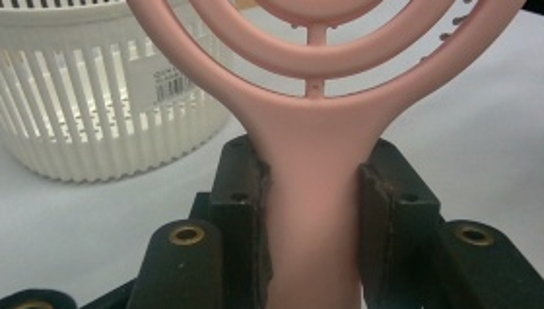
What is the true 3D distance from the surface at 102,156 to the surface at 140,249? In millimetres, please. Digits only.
58

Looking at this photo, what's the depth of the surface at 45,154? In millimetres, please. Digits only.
226

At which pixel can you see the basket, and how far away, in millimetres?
78,88, 198 mm

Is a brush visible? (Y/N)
Y

